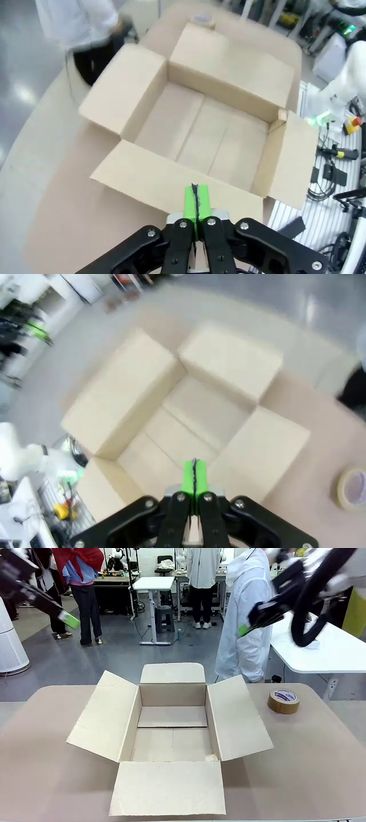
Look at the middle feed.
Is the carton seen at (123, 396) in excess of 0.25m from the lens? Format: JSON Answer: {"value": true}
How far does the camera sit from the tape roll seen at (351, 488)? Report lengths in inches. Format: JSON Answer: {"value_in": 13.5}
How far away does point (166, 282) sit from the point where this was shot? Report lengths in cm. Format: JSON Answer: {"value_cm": 241.2}
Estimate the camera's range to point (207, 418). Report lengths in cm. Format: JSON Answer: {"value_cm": 53.8}
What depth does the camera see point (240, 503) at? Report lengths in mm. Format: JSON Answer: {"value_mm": 93}
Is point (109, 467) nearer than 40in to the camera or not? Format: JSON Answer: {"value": true}
